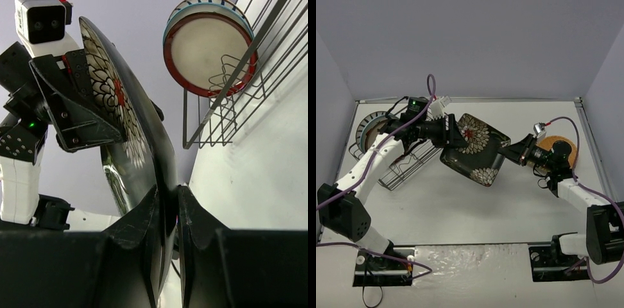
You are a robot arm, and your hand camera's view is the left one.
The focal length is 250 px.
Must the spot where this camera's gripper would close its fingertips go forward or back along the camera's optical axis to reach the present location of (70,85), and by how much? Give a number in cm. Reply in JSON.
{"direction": "forward", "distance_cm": 10.6}

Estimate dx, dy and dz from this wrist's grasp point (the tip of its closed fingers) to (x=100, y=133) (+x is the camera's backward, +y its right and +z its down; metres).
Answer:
(-0.114, -0.064, -0.041)

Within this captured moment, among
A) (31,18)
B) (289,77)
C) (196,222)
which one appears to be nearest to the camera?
(196,222)

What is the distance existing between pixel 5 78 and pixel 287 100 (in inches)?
16.23

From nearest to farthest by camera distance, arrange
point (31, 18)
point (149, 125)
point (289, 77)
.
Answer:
point (149, 125) < point (31, 18) < point (289, 77)

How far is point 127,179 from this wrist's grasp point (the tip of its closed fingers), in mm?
108

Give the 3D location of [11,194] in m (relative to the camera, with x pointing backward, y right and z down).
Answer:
(-0.454, -0.248, 0.070)

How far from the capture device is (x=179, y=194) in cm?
12.1

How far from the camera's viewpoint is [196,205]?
0.103m

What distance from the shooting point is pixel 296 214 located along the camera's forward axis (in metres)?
0.341

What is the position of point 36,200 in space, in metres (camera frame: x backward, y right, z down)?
(-0.493, -0.222, 0.089)

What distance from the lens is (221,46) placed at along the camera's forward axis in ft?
1.684

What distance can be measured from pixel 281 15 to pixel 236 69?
209mm

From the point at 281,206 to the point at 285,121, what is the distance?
0.453 feet

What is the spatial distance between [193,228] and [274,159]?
0.385m

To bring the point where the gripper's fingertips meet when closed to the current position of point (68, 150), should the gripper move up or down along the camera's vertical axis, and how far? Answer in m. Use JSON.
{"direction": "up", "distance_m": 0.024}

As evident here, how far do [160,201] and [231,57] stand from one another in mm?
477

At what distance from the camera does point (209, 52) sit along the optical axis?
21.10 inches

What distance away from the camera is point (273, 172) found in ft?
1.342

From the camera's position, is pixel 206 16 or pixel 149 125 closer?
pixel 149 125

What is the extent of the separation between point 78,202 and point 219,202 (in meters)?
0.504

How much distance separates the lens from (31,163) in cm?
40.2

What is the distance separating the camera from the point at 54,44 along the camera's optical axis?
11.39 inches

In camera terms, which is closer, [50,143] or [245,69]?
[245,69]

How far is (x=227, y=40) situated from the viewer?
0.497 m

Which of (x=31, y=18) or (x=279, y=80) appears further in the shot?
(x=279, y=80)

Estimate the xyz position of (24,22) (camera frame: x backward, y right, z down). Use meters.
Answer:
(-0.261, -0.131, -0.133)
